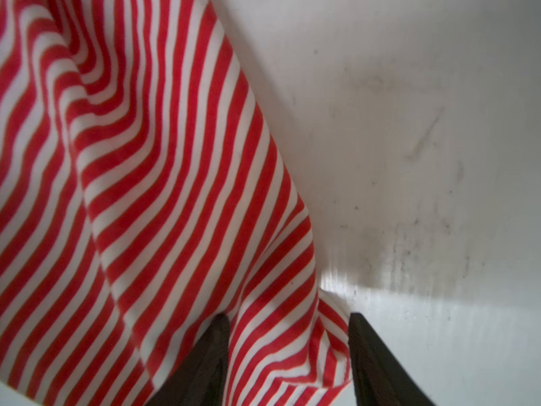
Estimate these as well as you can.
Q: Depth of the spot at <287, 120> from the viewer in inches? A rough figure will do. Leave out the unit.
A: 4
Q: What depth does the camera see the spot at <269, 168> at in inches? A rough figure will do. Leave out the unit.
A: 4
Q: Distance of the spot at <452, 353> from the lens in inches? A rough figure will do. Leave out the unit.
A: 4
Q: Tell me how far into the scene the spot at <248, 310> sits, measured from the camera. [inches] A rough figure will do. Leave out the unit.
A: 4
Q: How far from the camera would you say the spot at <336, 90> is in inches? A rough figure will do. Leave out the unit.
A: 4
